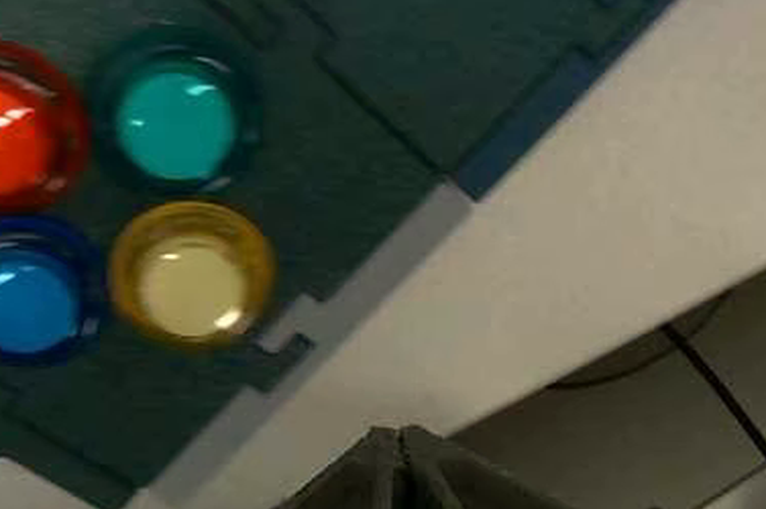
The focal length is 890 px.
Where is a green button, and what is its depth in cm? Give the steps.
Pixel: (174, 108)
Edge pixels: (115, 123), (237, 123)
Span in the image = 237 - 115 = 122 px
True span ≈ 2.2 cm
Depth = focal length × true span / span in the image = 890 × 2.2 / 122 = 16.0 cm
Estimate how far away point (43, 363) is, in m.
0.185
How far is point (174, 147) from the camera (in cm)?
16.3
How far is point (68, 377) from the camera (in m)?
0.190
